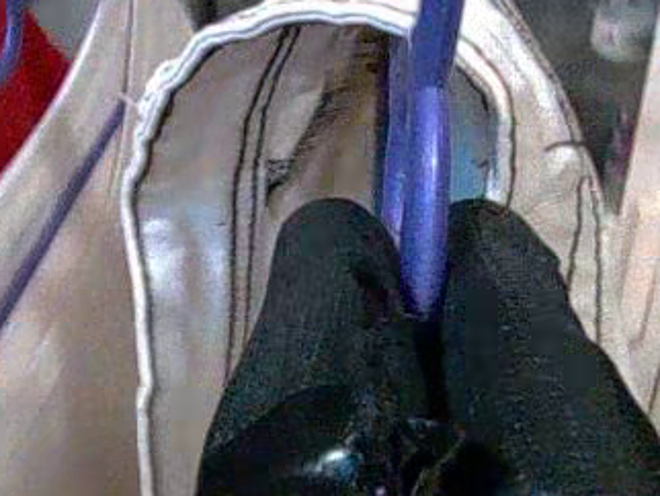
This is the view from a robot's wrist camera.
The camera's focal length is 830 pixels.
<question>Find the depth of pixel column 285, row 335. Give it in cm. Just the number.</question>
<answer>7.2</answer>
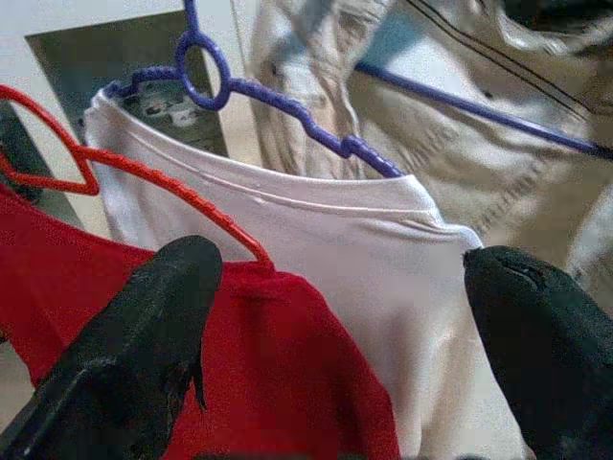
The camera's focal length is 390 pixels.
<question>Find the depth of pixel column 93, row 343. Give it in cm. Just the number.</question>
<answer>6.1</answer>
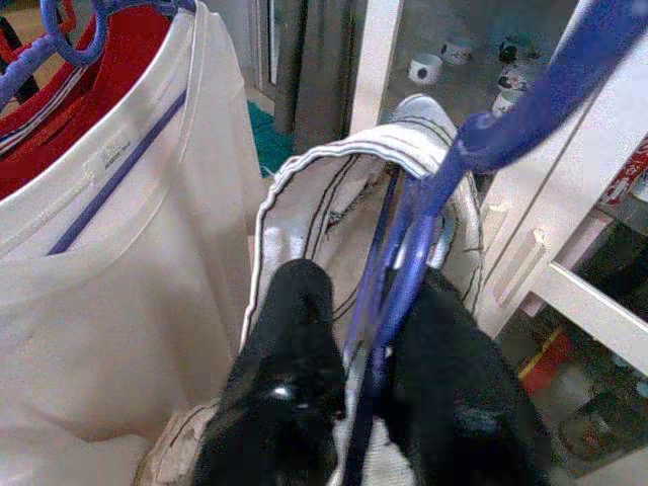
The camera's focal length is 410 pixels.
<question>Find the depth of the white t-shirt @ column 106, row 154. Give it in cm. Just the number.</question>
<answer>24.7</answer>
